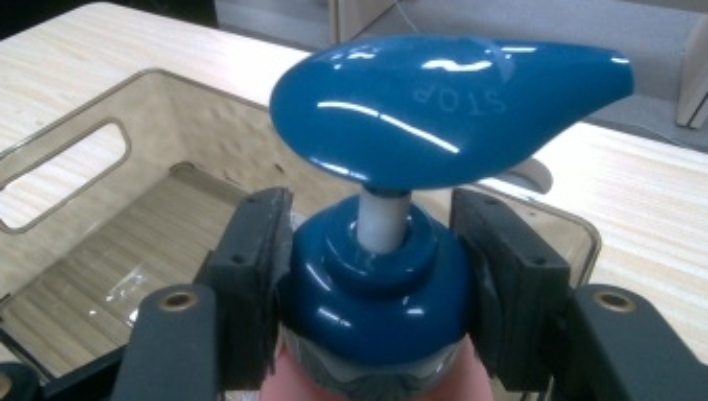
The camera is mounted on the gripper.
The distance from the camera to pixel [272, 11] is 202.4 cm.
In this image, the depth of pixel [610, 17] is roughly 196.5 cm.
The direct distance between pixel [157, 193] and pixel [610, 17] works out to 219.9 cm.
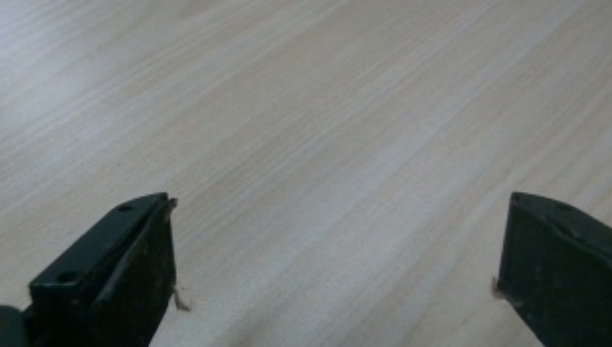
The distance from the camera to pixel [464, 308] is 12.4 cm.
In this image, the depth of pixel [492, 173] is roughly 14.9 cm.
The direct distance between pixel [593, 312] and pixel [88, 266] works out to 8.3 cm.
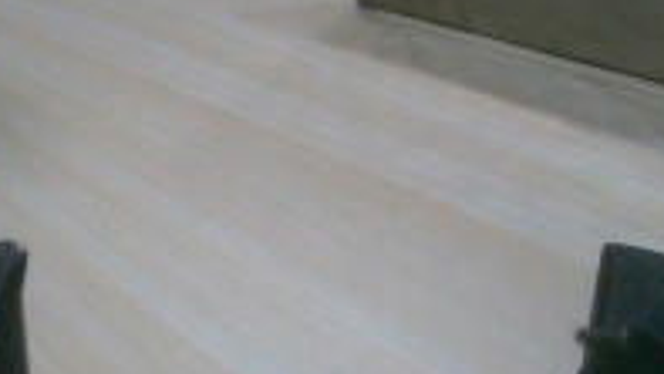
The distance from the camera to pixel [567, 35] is 25.0 cm.
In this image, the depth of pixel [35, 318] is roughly 22.6 cm.
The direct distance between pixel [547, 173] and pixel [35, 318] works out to 16.5 cm.
